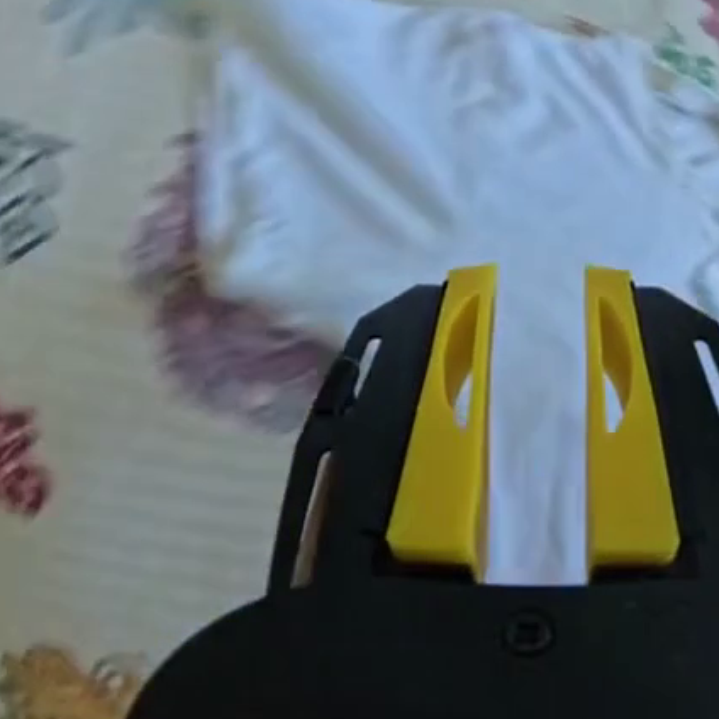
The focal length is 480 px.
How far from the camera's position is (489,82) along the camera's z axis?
0.219m

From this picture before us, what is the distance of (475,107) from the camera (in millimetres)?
216

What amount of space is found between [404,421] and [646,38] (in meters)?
0.361

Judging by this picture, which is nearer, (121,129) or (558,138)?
(121,129)

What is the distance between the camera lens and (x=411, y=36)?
0.210 m

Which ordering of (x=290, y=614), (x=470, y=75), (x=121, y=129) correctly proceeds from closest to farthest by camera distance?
(x=290, y=614) < (x=121, y=129) < (x=470, y=75)

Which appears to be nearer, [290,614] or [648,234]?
[290,614]

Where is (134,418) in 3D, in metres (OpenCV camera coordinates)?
(-0.085, 0.024, 0.178)

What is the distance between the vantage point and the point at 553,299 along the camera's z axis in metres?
0.211

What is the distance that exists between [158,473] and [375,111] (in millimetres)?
177

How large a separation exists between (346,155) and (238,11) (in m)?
0.093

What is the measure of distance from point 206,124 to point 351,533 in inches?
6.96

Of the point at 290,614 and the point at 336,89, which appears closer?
the point at 290,614

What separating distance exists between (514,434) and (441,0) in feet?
0.769

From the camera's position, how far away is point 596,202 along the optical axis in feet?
0.744

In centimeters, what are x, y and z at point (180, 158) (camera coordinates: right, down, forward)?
(-7.7, -7.5, 18.3)

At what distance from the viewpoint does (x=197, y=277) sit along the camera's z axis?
0.602 ft

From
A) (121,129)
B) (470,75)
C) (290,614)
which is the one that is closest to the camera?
(290,614)

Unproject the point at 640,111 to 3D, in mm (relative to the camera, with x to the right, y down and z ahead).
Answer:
(172, -158, 237)

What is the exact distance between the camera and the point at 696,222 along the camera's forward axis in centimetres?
24.6

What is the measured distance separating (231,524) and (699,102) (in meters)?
0.396

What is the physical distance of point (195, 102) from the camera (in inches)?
7.31

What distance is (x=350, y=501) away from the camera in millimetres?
77
